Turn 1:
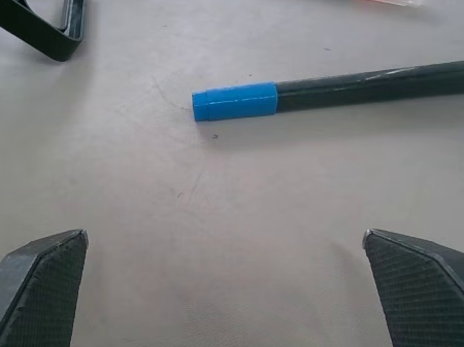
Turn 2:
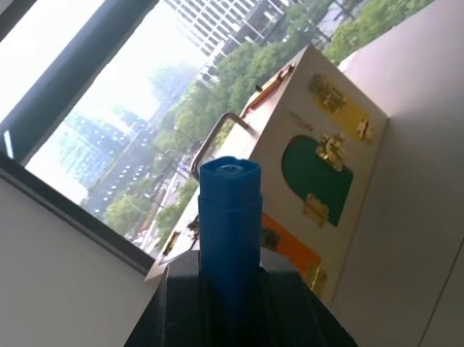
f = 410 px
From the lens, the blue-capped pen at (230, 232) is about 0.076 metres away.
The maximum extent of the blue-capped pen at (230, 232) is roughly 0.034 metres.
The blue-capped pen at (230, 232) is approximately 0.011 metres in width.
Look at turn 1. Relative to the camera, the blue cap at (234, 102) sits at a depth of 0.155 metres.
